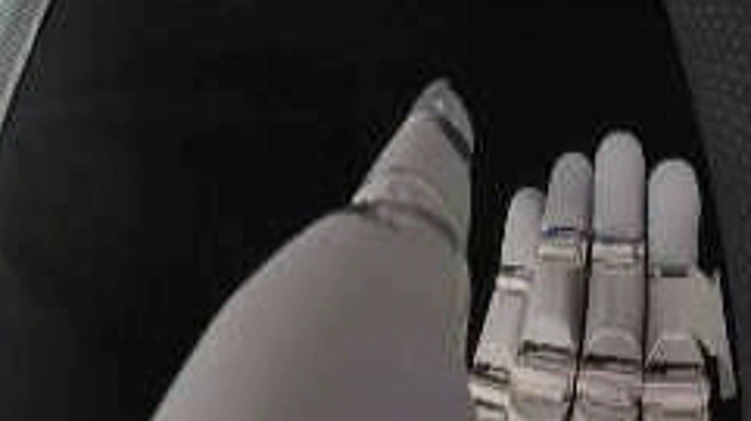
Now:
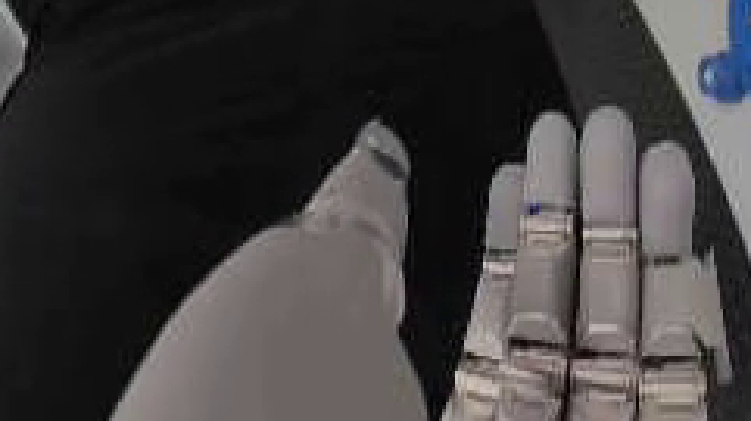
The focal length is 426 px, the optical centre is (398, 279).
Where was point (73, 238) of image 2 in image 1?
[125, 124]
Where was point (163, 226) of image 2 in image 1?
[216, 104]
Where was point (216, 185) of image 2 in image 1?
[269, 60]
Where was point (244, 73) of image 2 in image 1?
out of view
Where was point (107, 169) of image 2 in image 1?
[157, 54]
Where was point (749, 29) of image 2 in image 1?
out of view
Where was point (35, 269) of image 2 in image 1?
[88, 159]
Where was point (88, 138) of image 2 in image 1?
[137, 26]
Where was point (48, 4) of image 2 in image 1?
out of view
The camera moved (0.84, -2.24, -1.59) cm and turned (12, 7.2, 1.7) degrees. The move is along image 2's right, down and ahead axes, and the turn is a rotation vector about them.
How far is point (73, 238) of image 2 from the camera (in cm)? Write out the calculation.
Same point in image 1: (125, 124)
Lens distortion: too large to triangulate
Depth by eye ≈ 99.3 cm
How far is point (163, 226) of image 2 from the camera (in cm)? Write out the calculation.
Same point in image 1: (216, 104)
Lens distortion: too large to triangulate
Depth by eye ≈ 94.0 cm
